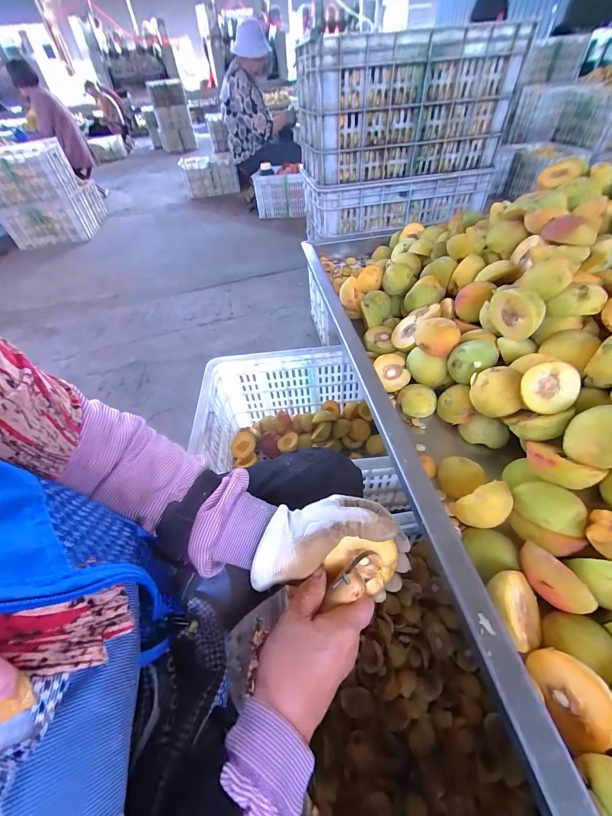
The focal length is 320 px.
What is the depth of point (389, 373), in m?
0.476
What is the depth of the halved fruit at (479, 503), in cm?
31.7
